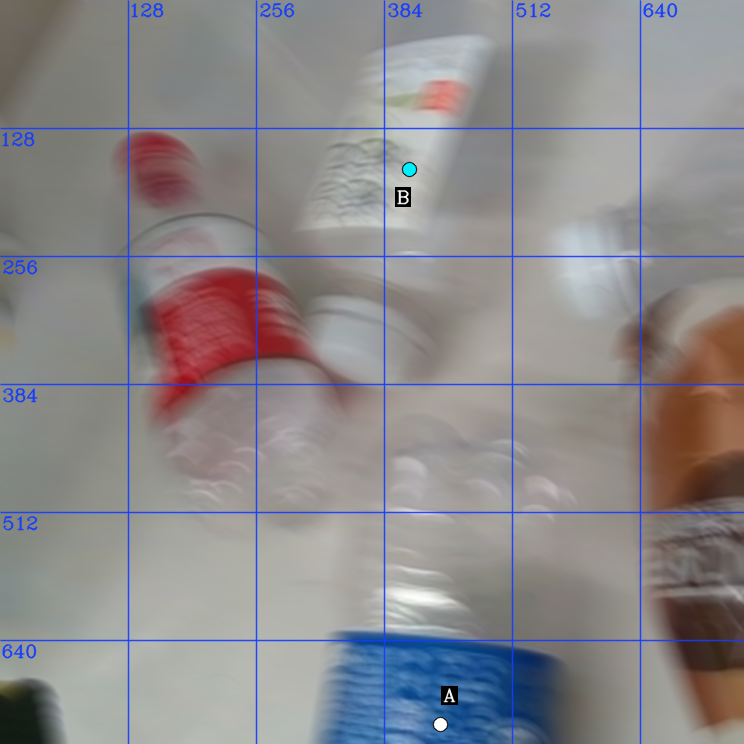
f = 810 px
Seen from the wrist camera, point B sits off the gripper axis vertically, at 0.03 m up.
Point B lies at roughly 0.28 m from the camera.
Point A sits 0.20 m from the camera.
